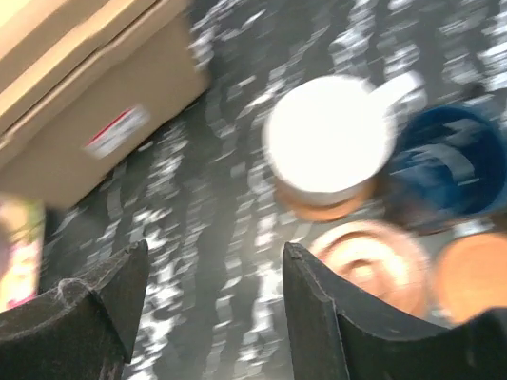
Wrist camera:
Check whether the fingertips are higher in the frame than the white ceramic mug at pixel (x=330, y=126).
no
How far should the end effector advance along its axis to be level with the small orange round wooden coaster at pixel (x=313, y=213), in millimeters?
157
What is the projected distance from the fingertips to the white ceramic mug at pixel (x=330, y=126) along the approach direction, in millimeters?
155
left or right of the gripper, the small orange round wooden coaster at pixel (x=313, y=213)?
right
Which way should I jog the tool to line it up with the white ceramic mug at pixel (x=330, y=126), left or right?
right
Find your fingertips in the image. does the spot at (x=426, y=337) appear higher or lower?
lower
